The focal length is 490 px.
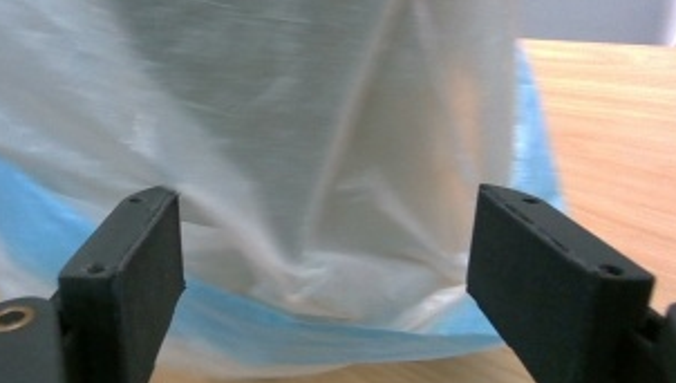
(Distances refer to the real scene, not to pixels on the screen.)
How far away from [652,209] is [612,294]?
25.1 cm

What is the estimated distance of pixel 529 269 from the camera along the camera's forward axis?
8.8cm

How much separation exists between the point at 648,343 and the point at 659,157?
0.302 meters

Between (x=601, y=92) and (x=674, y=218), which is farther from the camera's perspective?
(x=601, y=92)

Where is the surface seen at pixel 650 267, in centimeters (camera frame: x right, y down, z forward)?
(14.8, 3.6, 25.0)

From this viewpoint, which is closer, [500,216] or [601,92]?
[500,216]

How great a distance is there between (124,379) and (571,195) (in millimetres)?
290

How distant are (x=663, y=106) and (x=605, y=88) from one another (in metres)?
0.048

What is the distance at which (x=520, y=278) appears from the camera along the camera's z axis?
90mm

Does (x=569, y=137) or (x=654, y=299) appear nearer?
(x=654, y=299)

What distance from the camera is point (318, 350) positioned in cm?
15.9

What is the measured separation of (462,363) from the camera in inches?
8.42

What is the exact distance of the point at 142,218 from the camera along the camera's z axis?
87 mm

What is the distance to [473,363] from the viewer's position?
213 mm

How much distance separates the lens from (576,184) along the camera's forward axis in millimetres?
313

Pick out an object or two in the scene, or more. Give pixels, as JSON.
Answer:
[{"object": "bag", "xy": [280, 90]}]

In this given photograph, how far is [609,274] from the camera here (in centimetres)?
7.4

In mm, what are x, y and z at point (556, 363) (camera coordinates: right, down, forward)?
(34, 27, 81)
